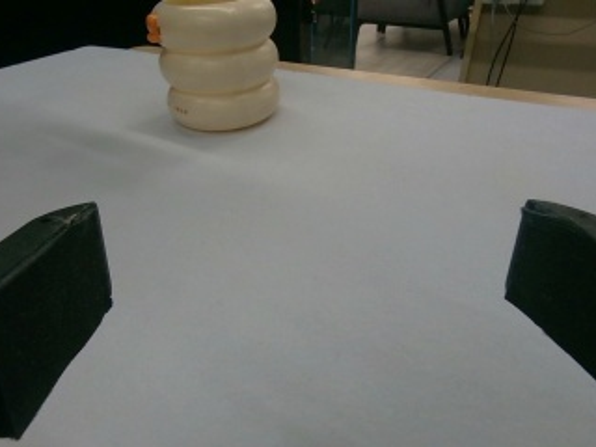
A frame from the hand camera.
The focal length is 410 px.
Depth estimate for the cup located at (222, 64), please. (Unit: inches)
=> 12.4 inches
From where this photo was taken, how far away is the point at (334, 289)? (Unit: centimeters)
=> 19.7 centimeters
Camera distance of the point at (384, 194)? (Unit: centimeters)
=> 26.3 centimeters
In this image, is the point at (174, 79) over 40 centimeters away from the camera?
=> no
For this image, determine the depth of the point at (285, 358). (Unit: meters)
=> 0.167 meters
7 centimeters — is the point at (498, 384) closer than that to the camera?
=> no
